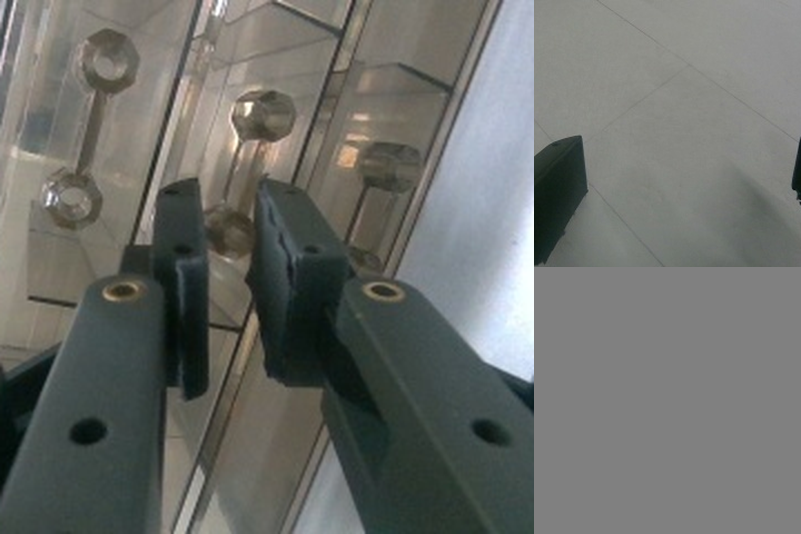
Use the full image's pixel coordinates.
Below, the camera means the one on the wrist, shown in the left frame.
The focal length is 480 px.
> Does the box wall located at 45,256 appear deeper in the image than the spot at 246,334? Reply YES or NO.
NO
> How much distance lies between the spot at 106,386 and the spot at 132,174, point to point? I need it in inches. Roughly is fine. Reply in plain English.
About 2 in, straight-line.
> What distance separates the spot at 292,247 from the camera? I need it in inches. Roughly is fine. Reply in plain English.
3 in or so.
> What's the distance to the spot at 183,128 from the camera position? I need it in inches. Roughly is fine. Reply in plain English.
Somewhere near 3 in.
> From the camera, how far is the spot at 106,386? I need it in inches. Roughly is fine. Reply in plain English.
Depth: 2 in.
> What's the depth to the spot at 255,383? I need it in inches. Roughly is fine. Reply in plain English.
It's 5 in away.
